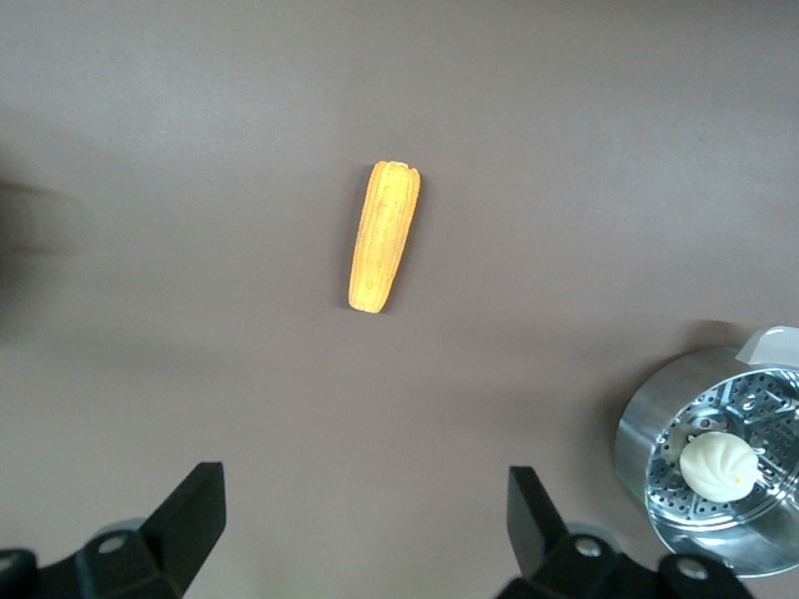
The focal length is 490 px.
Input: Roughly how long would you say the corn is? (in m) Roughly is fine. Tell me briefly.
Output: I make the corn about 0.15 m.
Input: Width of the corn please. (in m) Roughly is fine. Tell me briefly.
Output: 0.05 m
